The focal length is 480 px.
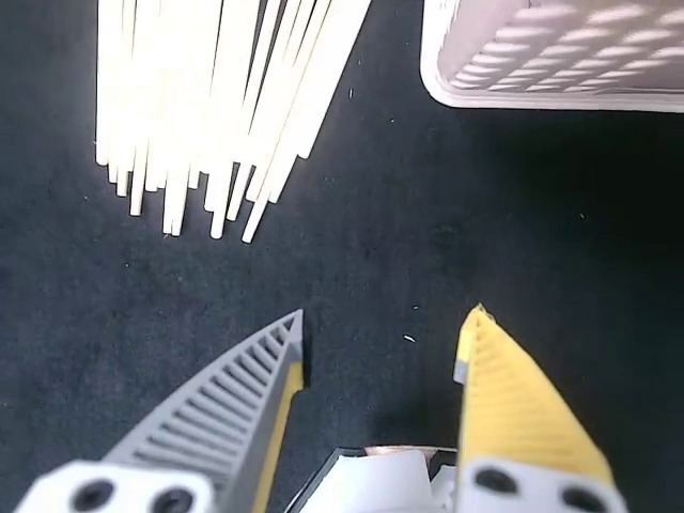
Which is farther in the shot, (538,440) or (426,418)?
(426,418)

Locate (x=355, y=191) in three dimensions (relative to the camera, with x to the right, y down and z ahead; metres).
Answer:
(0.013, -0.030, 0.247)

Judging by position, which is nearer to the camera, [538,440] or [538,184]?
[538,440]

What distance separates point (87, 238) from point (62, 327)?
5.2 cm

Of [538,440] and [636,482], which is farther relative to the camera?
[636,482]

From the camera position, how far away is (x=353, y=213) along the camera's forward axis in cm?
24.9

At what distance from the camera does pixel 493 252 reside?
24.8cm

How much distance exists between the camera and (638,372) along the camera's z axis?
0.25 m

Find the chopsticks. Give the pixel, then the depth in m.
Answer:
(213, 107), 0.244 m

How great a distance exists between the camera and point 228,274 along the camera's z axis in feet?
0.84

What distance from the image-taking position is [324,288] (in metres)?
0.26

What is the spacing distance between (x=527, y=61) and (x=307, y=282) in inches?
5.76

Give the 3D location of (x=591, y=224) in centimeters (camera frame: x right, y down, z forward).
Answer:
(13.0, -1.2, 24.3)

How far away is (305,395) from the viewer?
0.26 m

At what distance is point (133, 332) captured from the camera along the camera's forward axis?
0.27 metres

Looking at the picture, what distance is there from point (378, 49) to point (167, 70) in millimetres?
105

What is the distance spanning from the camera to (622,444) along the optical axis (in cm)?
25.7
